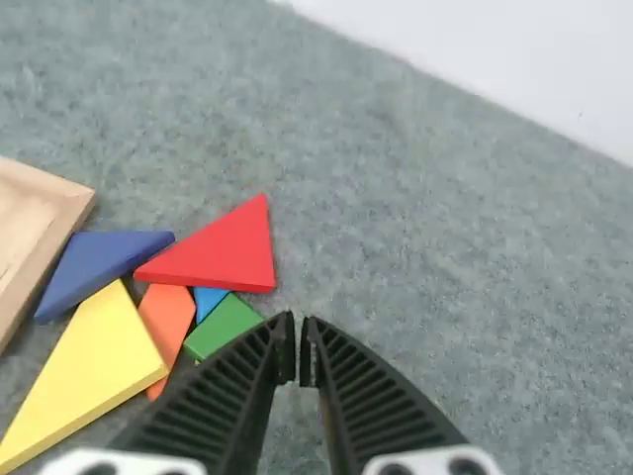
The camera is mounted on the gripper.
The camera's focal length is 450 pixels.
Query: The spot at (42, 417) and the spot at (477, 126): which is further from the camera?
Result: the spot at (477, 126)
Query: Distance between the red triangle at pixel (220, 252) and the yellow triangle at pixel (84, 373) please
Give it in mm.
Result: 83 mm
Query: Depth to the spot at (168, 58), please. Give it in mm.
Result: 300 mm
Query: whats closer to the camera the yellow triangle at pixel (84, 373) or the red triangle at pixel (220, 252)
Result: the yellow triangle
